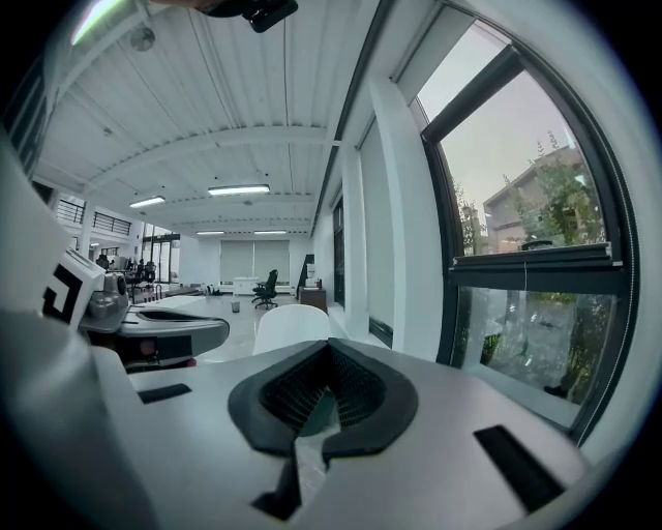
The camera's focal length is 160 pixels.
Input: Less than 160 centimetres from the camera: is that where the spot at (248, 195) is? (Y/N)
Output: N.
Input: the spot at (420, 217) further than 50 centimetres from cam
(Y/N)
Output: Y.
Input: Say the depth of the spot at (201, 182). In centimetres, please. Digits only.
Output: 250.3
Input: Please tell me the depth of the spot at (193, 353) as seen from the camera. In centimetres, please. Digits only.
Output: 9.9
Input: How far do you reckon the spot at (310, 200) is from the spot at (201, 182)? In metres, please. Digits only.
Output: 2.451
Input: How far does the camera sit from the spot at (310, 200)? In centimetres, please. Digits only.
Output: 355.9
